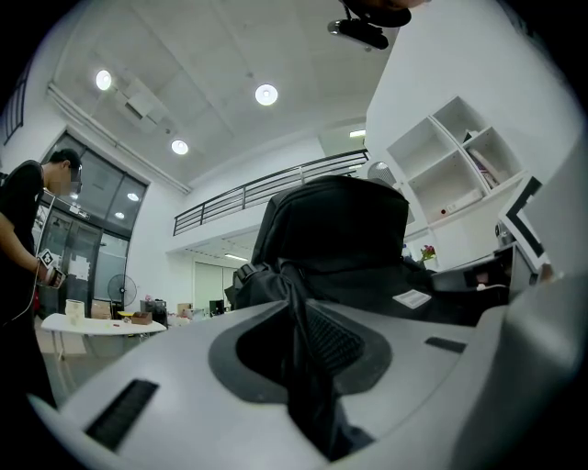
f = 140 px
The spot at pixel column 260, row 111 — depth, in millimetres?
3070 millimetres
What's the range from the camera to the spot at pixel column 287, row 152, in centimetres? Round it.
362 centimetres
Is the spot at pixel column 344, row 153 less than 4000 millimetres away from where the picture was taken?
Yep
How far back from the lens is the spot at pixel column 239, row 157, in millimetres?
3953 millimetres
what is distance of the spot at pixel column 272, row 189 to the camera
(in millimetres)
3212 millimetres
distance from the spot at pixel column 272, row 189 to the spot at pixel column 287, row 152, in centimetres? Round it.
137 centimetres
